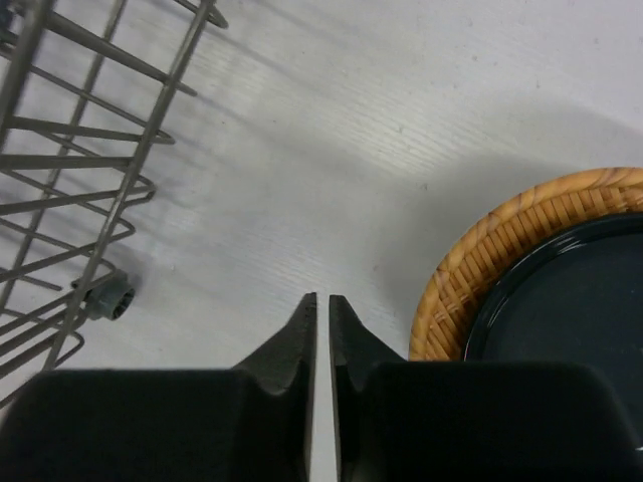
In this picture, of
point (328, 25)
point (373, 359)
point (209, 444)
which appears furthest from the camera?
point (328, 25)

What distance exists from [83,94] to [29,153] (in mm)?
53

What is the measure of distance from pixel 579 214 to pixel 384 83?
0.134 metres

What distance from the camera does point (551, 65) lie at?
24.1cm

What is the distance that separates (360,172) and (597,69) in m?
0.158

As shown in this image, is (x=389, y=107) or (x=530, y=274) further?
(x=389, y=107)

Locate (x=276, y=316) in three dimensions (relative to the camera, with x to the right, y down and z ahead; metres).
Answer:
(-0.036, 0.052, 0.283)

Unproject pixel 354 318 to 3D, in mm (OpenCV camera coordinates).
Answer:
(8, 22, 117)

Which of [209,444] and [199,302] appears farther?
[199,302]

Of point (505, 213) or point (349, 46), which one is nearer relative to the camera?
point (505, 213)

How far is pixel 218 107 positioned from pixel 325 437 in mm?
252

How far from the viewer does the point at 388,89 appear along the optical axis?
0.247 m

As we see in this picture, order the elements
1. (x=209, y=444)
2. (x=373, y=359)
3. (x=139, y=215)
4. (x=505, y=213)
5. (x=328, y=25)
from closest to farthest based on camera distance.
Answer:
(x=209, y=444) < (x=373, y=359) < (x=505, y=213) < (x=328, y=25) < (x=139, y=215)

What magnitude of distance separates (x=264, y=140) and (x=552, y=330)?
204 mm

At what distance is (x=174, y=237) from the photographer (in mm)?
272

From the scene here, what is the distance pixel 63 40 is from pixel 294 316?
0.243m

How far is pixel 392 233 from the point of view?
267 mm

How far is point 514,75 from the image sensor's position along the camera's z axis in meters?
0.243

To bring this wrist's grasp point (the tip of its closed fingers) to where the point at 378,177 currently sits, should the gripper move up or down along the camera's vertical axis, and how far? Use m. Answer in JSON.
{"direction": "up", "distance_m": 0.067}

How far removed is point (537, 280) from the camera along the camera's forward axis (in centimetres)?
20.9

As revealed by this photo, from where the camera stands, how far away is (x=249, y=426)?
39 millimetres

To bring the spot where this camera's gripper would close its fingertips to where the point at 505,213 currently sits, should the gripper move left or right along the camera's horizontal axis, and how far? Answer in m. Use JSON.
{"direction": "right", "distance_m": 0.090}

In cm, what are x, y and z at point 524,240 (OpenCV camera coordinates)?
(10.5, -0.2, 20.7)

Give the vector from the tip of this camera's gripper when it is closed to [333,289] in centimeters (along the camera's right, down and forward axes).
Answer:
(0.7, 0.9, 12.8)

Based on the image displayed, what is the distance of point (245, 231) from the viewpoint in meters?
0.270

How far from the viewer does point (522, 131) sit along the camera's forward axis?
9.85 inches

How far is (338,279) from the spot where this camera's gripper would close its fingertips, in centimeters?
12.7
